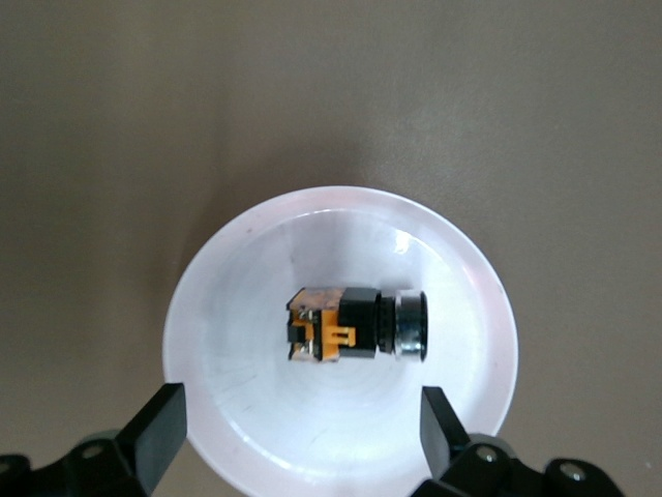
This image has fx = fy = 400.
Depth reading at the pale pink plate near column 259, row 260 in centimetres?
Close to 21.6 cm.
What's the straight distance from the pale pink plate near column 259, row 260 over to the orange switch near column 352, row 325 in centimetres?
About 6.4 cm.
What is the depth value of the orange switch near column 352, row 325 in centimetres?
18.8 cm or so.
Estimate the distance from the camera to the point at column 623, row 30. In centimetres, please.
Estimated at 19.8 cm.
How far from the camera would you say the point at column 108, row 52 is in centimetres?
The point at column 108, row 52 sits about 20.5 cm away.
